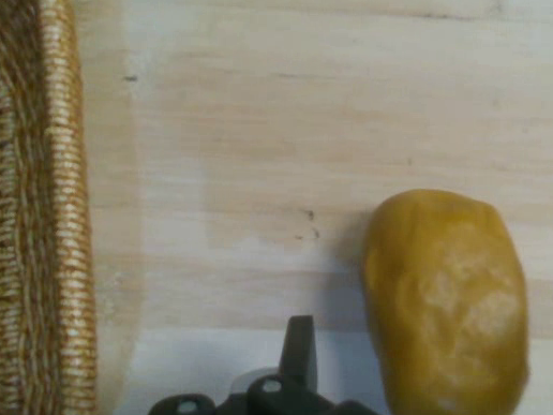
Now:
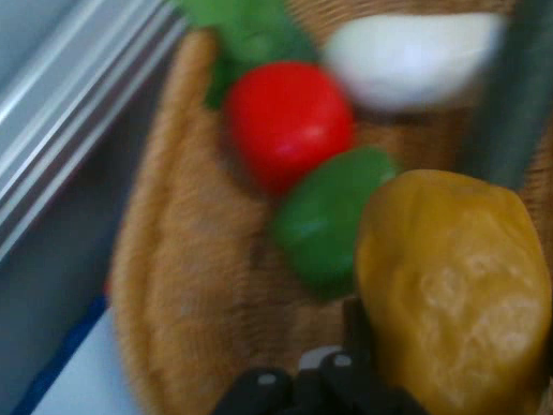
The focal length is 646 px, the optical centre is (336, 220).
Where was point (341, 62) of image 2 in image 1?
out of view
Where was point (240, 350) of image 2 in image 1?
out of view
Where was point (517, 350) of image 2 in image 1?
moved
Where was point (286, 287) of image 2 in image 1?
out of view
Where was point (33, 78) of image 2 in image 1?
out of view
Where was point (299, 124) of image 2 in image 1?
out of view
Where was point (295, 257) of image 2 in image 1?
out of view
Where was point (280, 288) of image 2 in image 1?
out of view
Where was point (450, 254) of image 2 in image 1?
moved
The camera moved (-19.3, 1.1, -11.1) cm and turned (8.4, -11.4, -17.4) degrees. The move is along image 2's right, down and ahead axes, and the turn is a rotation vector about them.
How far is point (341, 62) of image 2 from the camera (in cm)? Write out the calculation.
In image 1: out of view, so can't triangulate
Depth by eye ~ 37.5 cm
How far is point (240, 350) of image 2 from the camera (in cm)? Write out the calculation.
In image 1: out of view, so can't triangulate
Depth by eye ~ 35.3 cm
